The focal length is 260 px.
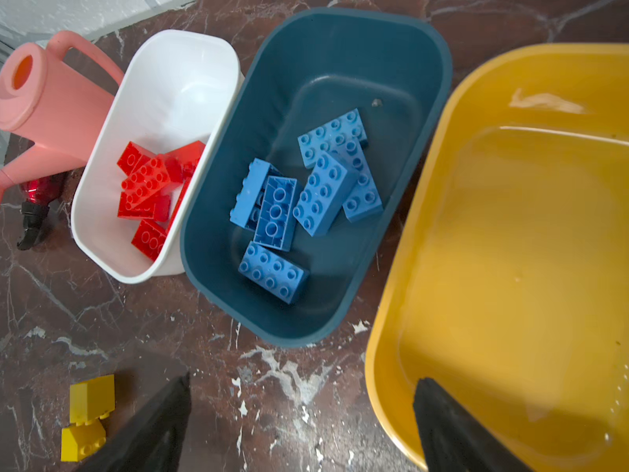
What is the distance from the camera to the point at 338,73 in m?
0.270

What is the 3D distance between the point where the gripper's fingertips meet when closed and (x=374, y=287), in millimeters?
157

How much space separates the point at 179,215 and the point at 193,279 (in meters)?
0.058

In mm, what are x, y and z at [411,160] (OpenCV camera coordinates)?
(64, -47, 180)

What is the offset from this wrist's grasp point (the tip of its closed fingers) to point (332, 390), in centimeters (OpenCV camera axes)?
(2.3, 7.8, 14.3)

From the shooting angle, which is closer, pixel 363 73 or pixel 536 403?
pixel 536 403

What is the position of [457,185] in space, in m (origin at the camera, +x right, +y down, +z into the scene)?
(0.117, -0.039, 0.227)

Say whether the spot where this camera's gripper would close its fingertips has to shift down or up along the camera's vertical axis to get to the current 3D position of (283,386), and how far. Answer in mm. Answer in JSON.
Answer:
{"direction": "down", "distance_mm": 83}

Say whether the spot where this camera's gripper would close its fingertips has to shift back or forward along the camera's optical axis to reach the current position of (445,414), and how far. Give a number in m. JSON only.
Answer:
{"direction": "back", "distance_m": 0.018}

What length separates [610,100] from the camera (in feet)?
0.592

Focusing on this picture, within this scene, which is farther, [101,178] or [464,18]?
[101,178]

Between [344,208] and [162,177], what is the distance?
191mm

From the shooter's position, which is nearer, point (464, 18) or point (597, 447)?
point (597, 447)

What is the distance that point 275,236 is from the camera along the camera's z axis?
0.250 meters

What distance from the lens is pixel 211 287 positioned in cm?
22.0

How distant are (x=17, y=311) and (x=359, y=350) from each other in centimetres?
54.9

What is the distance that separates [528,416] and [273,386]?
0.651 ft

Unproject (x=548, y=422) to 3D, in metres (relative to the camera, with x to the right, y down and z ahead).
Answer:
(0.158, 0.118, 0.189)

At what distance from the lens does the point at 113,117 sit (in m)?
0.294

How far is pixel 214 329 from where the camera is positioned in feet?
0.929

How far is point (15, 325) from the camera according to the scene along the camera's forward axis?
39.8cm

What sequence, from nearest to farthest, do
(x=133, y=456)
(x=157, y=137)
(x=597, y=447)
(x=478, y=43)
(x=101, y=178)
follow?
(x=133, y=456) < (x=597, y=447) < (x=478, y=43) < (x=101, y=178) < (x=157, y=137)

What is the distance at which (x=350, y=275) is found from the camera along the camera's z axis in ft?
0.795

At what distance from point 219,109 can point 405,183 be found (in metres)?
0.254

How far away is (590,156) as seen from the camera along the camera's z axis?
20.3 centimetres

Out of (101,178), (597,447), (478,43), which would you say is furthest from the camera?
(101,178)

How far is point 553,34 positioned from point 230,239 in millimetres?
327
